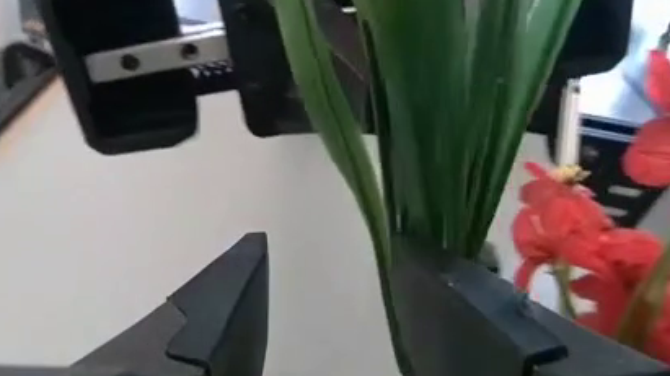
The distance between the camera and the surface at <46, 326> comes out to 404mm.
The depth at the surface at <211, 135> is 660mm.
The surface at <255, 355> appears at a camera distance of 87mm.
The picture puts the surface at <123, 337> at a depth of 63mm.
